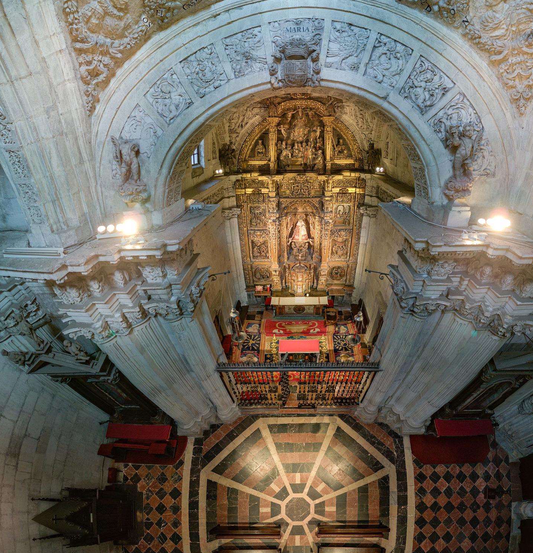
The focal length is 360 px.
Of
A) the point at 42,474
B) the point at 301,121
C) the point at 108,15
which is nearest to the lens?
the point at 108,15

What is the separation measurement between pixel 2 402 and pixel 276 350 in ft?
22.7

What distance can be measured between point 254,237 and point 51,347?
26.5 ft

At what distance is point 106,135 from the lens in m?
6.01

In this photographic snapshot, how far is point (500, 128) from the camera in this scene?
538 centimetres

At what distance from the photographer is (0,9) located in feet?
14.9

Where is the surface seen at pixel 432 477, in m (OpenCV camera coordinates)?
(4.21, 5.07, 8.75)

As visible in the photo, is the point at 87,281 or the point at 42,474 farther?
the point at 42,474

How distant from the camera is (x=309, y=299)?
13.5 meters

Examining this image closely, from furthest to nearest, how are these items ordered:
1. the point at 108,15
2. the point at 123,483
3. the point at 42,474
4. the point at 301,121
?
the point at 301,121 > the point at 123,483 > the point at 42,474 > the point at 108,15

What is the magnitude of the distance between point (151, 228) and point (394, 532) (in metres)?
8.91

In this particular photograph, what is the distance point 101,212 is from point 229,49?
3405 mm

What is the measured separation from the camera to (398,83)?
18.6ft

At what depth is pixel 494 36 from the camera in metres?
4.95

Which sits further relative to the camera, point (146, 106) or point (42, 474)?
point (42, 474)

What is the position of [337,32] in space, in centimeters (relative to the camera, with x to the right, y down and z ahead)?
(115, -388, 561)

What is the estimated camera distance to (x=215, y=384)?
8408 mm

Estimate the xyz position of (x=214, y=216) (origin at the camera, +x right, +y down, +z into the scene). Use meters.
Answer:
(-1.61, -1.95, 11.73)

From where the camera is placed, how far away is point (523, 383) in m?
7.41

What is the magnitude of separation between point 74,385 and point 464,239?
27.0 ft

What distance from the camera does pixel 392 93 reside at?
5720 millimetres

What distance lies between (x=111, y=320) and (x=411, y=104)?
6225 mm

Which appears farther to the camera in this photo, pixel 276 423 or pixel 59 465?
pixel 276 423
